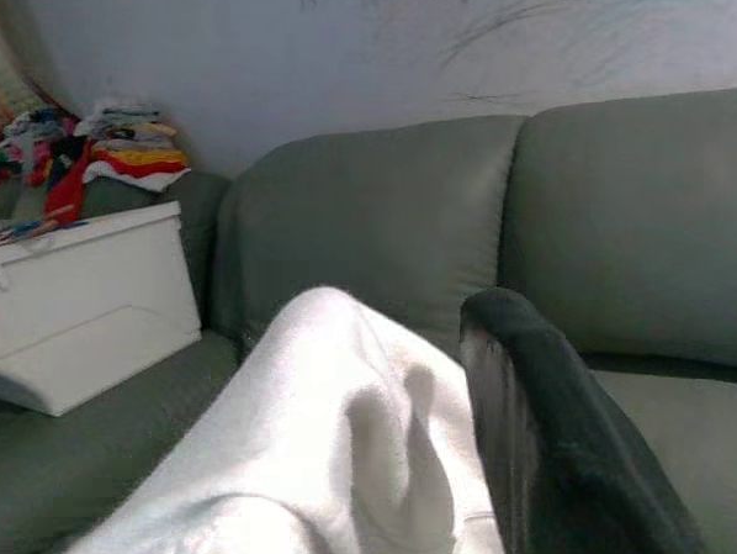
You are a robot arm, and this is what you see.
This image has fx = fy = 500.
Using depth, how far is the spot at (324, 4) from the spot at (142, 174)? Roughly 0.585 meters
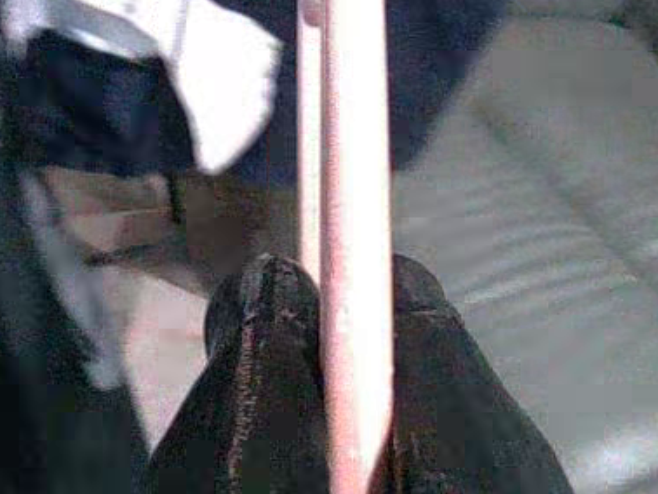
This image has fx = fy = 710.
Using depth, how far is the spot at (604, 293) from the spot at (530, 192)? Roughly 0.115 meters
